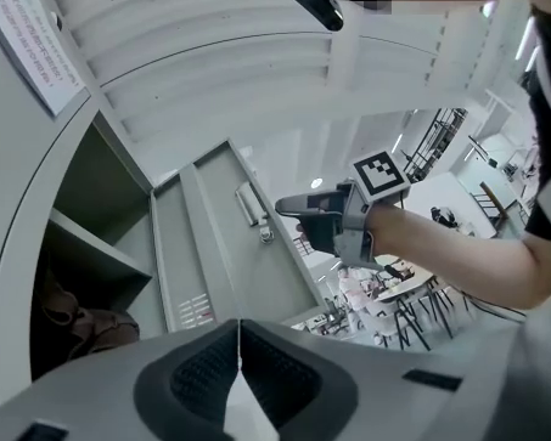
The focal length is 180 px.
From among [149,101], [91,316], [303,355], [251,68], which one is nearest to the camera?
[303,355]

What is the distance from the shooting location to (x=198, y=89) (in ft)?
3.757

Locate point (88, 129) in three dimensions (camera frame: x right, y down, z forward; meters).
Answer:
(-0.345, -0.186, 0.218)

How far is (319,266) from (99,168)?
21.696 feet

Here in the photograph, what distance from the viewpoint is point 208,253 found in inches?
13.20

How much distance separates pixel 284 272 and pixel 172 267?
22.3 cm

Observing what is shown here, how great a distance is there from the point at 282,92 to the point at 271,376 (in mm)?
1872

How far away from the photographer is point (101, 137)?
0.818 ft

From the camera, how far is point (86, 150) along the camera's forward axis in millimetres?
240

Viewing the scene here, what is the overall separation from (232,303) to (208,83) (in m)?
1.520

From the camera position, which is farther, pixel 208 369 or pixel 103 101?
pixel 103 101

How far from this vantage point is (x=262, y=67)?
4.065 feet

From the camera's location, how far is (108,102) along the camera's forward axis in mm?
827

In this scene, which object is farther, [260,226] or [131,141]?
[131,141]

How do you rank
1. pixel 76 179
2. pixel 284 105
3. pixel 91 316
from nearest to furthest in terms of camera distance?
1. pixel 91 316
2. pixel 76 179
3. pixel 284 105

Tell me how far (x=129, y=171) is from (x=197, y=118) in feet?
4.000

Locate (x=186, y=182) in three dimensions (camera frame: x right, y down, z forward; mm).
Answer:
(-224, -100, 430)

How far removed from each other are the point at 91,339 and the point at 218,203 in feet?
1.142

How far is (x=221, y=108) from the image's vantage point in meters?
1.348

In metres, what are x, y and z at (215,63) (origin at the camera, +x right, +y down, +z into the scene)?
(-0.372, -1.153, 1.058)

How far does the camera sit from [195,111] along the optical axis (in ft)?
4.130

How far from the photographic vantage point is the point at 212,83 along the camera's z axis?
116.0 centimetres

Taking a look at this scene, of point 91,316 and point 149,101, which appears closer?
point 91,316
